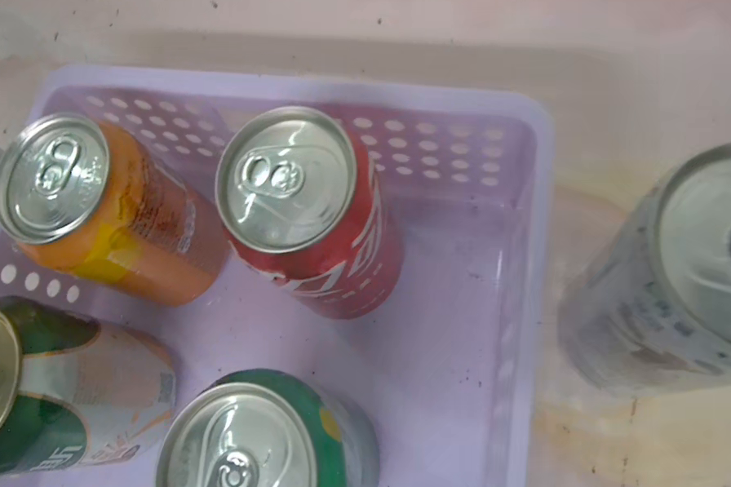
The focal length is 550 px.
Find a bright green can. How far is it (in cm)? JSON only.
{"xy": [28, 387], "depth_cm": 20.4}
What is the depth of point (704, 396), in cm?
25.4
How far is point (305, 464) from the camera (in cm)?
17.2
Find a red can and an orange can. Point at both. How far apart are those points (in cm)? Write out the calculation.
Red can: at (300, 201), depth ≈ 20.1 cm
Orange can: at (94, 207), depth ≈ 21.9 cm
Offset across the image ≈ 8.4 cm
Depth offset = 21.9 - 20.1 = 1.8 cm
Straight-line distance = √(offset across the image² + depth offset²) = √(8.4² + 1.8²) = 8.6 cm
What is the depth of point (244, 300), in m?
0.316
